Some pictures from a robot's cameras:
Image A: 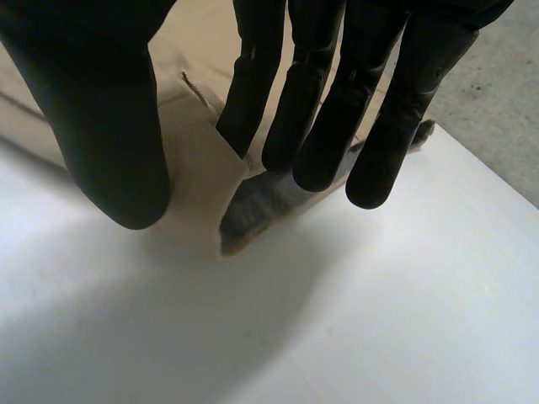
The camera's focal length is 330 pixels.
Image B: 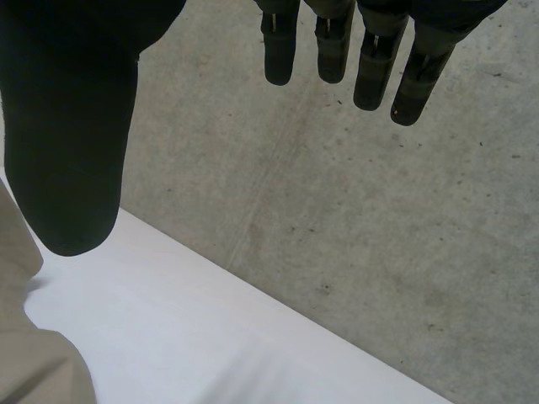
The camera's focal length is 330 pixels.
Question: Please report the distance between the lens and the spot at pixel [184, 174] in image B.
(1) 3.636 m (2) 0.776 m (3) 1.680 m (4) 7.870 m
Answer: (2)

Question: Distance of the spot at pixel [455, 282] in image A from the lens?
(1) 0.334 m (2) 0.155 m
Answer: (1)

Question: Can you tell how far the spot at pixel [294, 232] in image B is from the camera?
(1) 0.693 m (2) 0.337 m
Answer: (1)

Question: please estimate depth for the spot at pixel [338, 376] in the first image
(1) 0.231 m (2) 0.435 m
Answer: (1)

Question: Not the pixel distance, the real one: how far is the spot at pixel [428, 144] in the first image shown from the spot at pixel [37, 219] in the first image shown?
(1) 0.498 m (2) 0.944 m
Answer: (1)

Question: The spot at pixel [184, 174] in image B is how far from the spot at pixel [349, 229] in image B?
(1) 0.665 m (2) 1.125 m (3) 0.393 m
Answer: (3)

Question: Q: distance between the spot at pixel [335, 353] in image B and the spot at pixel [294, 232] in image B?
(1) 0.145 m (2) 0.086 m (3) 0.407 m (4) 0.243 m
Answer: (4)

